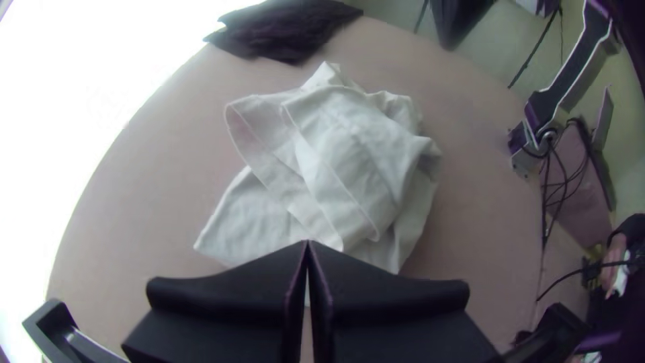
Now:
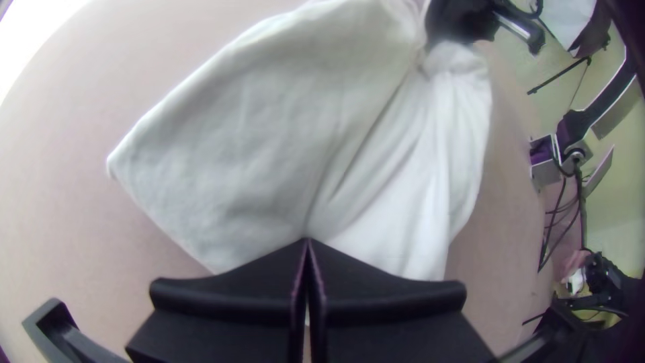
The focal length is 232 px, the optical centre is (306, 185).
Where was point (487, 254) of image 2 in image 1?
[451, 256]
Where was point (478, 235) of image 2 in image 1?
[434, 245]
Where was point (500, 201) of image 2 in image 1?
[459, 213]
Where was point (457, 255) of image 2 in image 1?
[415, 263]
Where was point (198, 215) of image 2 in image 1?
hidden
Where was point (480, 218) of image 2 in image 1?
[434, 233]
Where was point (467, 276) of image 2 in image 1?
[431, 276]
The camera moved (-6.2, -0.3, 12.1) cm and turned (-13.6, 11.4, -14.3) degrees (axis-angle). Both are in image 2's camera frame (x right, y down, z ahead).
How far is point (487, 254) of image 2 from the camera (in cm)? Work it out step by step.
Same point in image 1: (451, 256)
Lens distortion: too large to triangulate
Depth by eye ≈ 16.1 cm
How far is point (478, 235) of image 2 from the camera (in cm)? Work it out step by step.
Same point in image 1: (434, 245)
Lens distortion: too large to triangulate
Depth by eye ≈ 15.8 cm
